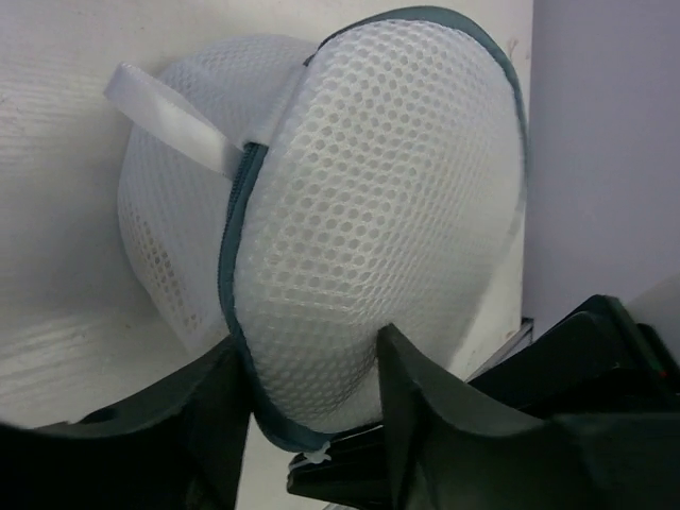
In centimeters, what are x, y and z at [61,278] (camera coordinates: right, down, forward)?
(-12.7, 0.9, 18.2)

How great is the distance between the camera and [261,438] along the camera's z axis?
285 millimetres

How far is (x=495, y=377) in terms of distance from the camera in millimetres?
145

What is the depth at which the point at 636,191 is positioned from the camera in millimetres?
626

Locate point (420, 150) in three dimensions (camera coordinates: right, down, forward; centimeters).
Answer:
(2.2, -3.2, 12.3)

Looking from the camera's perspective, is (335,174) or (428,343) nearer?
(335,174)

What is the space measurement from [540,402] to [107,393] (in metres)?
0.194

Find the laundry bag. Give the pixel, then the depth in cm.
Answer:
(372, 211), 11.5 cm

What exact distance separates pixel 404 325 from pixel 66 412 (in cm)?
16.3

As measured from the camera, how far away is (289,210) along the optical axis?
10.5 centimetres

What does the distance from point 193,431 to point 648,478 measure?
68 millimetres

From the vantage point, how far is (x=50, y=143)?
0.175 m

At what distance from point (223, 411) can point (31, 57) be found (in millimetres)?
170

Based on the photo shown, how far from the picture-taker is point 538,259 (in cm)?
73.6

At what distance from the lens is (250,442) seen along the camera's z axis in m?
0.278

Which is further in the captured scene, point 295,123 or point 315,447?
point 315,447

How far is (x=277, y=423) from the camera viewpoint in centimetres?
12.7

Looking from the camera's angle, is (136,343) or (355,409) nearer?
(355,409)
